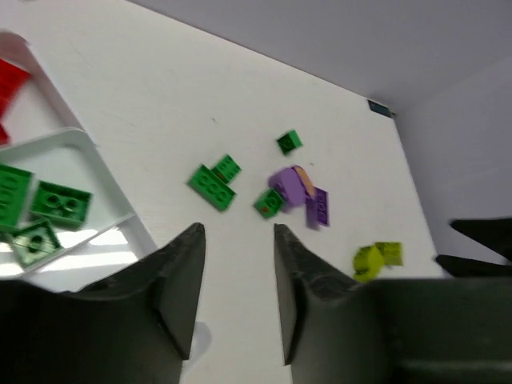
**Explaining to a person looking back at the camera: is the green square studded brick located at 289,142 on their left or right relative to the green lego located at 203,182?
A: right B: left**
B

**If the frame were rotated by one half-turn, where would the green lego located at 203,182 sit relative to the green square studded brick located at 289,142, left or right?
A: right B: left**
A

